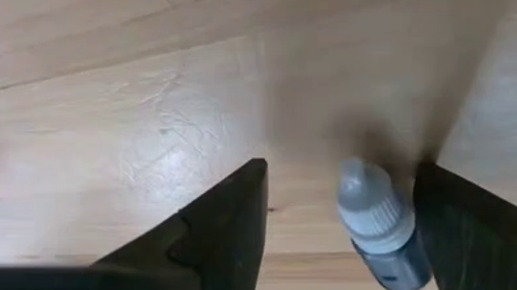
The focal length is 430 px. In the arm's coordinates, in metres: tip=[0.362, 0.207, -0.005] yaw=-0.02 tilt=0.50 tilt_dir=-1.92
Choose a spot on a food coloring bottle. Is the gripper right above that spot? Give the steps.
Food coloring bottle: at (379, 231)
Spot straight below the gripper: (347, 174)
Gap right in the picture: about 0.010 m
Gap up in the picture: about -0.005 m
Picture right, in the arm's axes = (cos(yaw), sin(yaw)) = (cos(-0.02), sin(-0.02)) = (1.000, -0.020)
Picture up, in the arm's axes = (-sin(yaw), cos(yaw)) = (0.020, 1.000)
Move = gap right * picture right + gap up * picture up = 0.010 * (1.000, -0.020) + (-0.005) * (0.020, 1.000) = (0.010, -0.005) m
Target = tip + move = (0.362, 0.207) + (0.010, -0.005) = (0.372, 0.202) m
Distance to move = sqrt(0.010^2 + (-0.005)^2) = 0.011 m
Lined up (within 0.02 m)? 0.011 < 0.02, so yes
